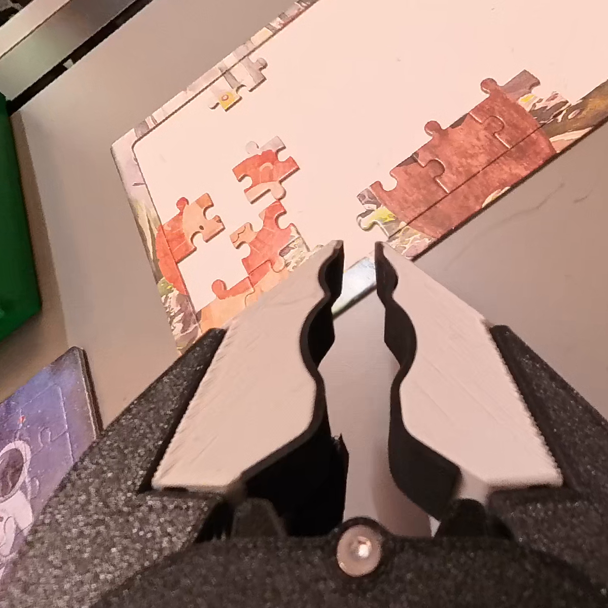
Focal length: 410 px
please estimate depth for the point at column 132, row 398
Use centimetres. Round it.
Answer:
approx. 22 cm
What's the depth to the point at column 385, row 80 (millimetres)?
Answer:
approx. 218 mm
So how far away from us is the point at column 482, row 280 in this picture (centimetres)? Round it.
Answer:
approx. 16 cm
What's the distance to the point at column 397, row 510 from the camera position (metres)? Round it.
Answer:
approx. 0.15 m
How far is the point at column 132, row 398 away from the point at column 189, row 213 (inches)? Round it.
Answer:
approx. 4 in
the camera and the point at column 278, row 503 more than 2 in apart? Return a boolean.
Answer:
true
